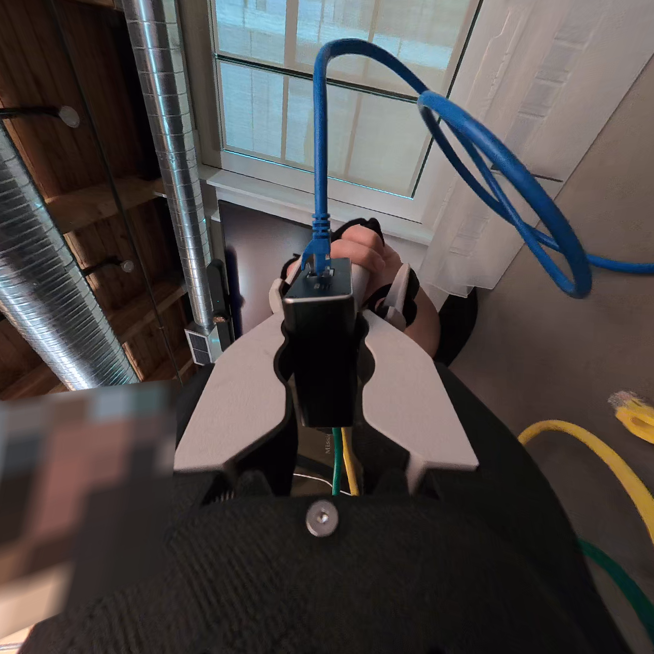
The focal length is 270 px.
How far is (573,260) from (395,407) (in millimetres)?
73

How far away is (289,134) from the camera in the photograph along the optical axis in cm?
265.0

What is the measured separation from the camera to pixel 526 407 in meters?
0.234

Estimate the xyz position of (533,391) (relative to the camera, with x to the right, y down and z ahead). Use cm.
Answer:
(17.4, 5.5, 23.1)

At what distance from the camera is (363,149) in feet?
8.343

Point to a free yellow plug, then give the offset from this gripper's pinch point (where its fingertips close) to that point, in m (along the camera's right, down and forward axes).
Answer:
(633, 417), offset (0.162, 0.054, -0.002)

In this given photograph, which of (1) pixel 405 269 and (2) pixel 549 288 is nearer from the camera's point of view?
(1) pixel 405 269

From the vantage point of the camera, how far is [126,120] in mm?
2503

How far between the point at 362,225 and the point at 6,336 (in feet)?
10.682

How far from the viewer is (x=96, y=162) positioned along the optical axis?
94.39 inches

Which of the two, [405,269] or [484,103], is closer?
[405,269]

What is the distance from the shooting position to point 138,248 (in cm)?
303.9

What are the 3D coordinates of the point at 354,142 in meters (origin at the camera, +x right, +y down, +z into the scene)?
(0.250, -1.702, 2.537)

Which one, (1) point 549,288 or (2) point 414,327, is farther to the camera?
(2) point 414,327

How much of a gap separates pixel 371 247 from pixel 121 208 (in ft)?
9.084

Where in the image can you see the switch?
(320, 357)

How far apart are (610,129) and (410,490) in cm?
35.2

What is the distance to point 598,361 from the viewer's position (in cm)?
18.0

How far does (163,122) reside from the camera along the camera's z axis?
6.947ft
